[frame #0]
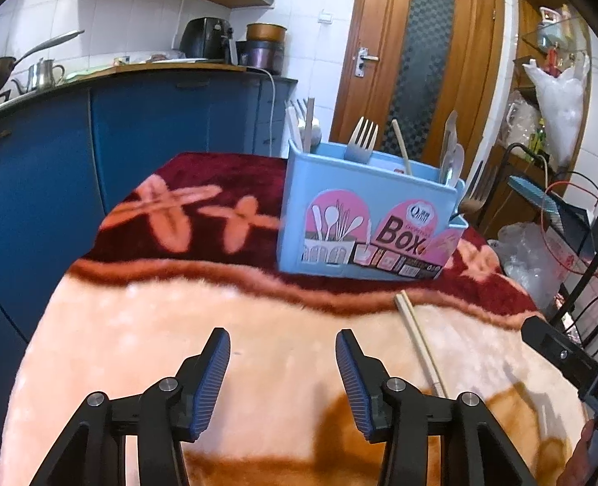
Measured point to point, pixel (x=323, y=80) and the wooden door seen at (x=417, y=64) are 21.8 inches apart.
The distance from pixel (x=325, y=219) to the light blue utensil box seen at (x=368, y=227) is 1.4 inches.
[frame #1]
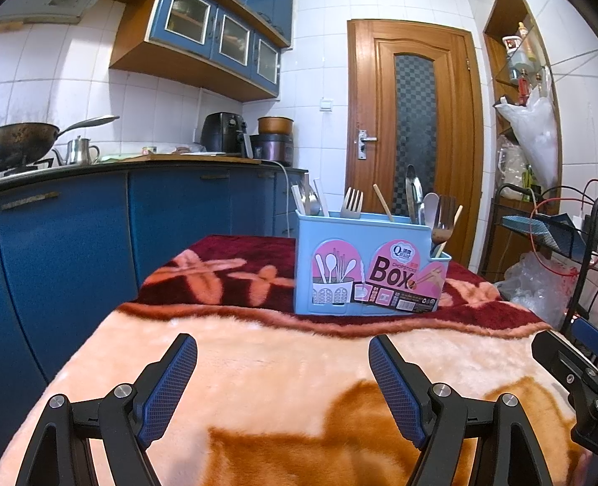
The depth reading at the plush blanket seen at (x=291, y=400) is 6.0 inches.
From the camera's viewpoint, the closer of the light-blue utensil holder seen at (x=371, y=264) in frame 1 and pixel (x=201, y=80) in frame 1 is the light-blue utensil holder seen at (x=371, y=264) in frame 1.
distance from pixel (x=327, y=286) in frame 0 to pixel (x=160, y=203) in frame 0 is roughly 8.8 inches
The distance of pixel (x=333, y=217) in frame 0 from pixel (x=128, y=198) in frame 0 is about 10.3 inches.
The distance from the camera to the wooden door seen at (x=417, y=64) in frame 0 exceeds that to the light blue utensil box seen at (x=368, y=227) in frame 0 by 32.6 inches.
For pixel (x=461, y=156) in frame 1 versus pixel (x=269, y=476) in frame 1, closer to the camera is pixel (x=269, y=476) in frame 1.
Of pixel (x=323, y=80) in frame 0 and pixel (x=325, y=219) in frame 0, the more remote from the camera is pixel (x=323, y=80) in frame 0.
